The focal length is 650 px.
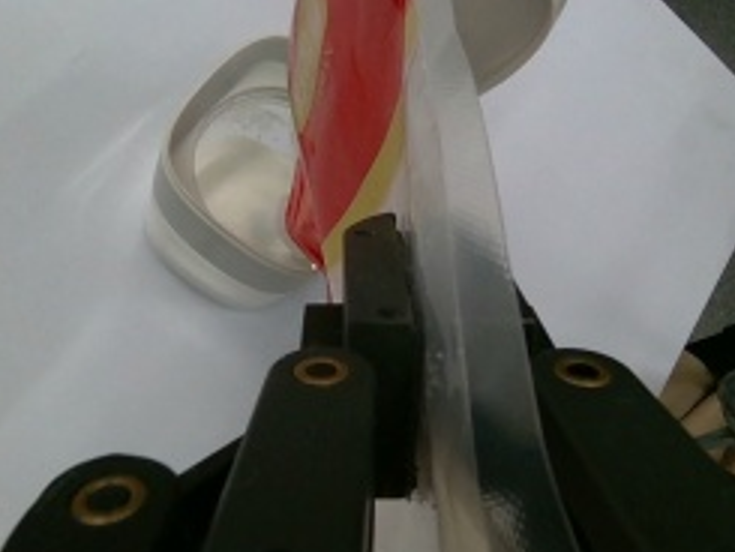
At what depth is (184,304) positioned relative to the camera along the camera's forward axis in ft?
0.962

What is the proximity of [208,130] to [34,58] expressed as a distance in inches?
4.65

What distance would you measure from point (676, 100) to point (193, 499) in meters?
0.439

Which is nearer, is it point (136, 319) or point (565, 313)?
point (136, 319)

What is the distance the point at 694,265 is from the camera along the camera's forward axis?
0.408 meters

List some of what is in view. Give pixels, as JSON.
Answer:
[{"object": "pouch", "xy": [370, 67]}, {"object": "small container", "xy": [226, 202]}]

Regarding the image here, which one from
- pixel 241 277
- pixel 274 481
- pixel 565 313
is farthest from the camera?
pixel 565 313

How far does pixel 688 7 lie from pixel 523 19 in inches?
54.52

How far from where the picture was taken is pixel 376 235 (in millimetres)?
112

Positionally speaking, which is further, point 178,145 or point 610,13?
point 610,13

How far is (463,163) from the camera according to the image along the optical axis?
86 mm

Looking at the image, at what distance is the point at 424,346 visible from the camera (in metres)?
0.086

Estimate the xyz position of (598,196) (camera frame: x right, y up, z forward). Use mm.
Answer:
(136, 47, 389)

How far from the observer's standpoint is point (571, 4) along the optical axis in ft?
1.329

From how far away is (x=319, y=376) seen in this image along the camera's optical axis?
7.8cm

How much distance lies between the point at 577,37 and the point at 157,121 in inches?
10.26

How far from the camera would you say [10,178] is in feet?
0.901

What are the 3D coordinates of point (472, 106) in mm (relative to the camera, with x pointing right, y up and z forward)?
(14, 23, 90)
